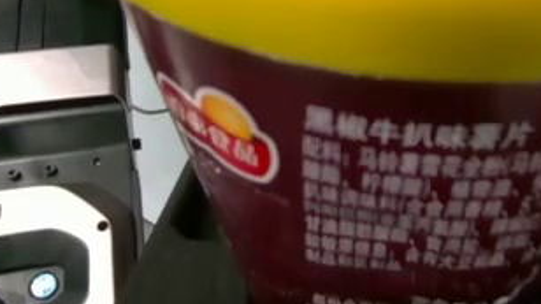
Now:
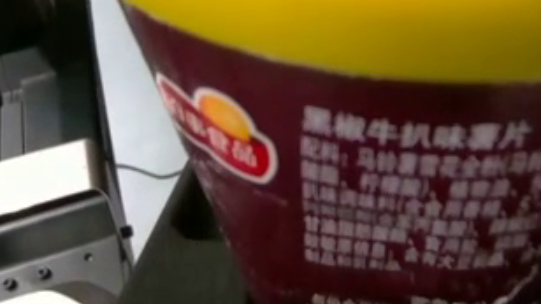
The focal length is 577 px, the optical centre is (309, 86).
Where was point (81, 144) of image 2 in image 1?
[102, 50]
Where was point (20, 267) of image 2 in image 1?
[26, 160]
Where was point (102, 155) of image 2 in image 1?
[122, 63]
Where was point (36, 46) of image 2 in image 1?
out of view
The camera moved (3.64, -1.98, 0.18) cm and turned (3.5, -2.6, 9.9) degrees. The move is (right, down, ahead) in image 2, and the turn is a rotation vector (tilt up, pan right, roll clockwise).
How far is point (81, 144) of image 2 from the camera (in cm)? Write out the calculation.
Same point in image 1: (102, 50)
Lens distortion: small
With the camera's turn undone = (102, 50) rotated by (-3.5, 2.6, -9.9) degrees = (131, 119)
Parallax in x = 131 − 81 = 50 px
Pixels from centre = 131 − 309 = -178 px
Depth = (focal length × move right − pixels from centre × move ahead) / parallax = (577 × 3.64 − (-178) × 0.18) / 50 = (2100.28 − (-32.04)) / 50 = 2132.32 / 50 = 42.6 cm
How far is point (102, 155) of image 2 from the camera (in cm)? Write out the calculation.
Same point in image 1: (122, 63)
Lens distortion: small
With the camera's turn undone = (122, 63) rotated by (-3.5, 2.6, -9.9) degrees = (152, 128)
Parallax in x = 152 − 102 = 50 px
Pixels from centre = 152 − 309 = -157 px
Depth = (focal length × move right − pixels from centre × move ahead) / parallax = (577 × 3.64 − (-157) × 0.18) / 50 = (2100.28 − (-28.26)) / 50 = 2128.54 / 50 = 42.6 cm
